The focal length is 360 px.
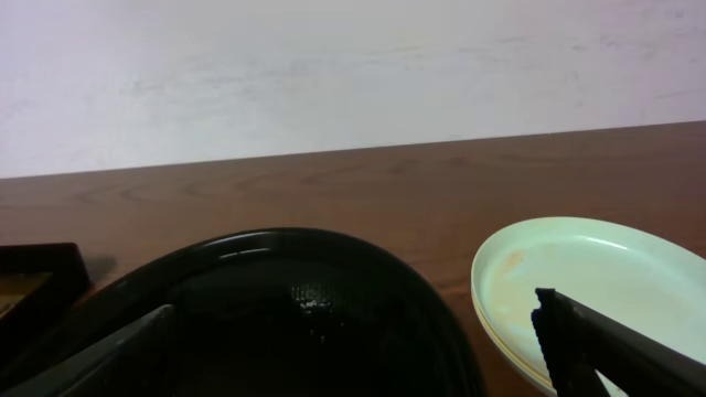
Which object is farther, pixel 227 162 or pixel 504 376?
pixel 227 162

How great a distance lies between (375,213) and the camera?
439 millimetres

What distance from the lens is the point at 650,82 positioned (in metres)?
0.54

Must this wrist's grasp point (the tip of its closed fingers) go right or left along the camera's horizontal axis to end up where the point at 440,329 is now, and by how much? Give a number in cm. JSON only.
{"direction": "right", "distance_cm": 6.8}

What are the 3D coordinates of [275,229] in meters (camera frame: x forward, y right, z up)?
(0.393, -0.082, -0.036)

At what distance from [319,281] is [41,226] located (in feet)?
1.45

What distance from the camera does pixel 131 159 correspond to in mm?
633

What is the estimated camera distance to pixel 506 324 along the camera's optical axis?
0.898ft

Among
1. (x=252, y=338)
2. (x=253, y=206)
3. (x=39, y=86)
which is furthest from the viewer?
(x=39, y=86)

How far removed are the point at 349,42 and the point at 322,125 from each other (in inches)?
5.27

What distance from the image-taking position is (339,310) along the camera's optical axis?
0.31m

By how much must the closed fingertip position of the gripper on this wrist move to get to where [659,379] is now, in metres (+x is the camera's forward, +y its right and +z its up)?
(-0.036, 0.051, 0.005)

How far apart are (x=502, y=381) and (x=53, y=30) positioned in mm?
722

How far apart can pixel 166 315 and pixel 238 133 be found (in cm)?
54.7

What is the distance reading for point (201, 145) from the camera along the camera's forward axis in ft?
2.01

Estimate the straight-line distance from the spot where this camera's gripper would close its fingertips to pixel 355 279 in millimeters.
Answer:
244

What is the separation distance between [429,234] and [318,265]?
0.13 metres

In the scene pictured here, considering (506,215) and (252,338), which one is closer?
(252,338)

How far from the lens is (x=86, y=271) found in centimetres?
37.6

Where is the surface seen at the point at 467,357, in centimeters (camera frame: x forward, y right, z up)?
(23.8, 7.9, -10.8)

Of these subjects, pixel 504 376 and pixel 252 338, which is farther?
pixel 252 338

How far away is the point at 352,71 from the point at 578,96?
0.36 metres

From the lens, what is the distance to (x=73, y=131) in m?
0.61

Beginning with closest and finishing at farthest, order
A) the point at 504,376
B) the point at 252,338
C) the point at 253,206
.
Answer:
the point at 504,376
the point at 252,338
the point at 253,206

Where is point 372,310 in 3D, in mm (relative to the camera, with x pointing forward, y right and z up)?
(304, 19, -96)

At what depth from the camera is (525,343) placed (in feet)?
0.85

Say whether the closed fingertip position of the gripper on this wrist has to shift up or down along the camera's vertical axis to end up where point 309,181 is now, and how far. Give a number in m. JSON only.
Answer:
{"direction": "up", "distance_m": 0.058}
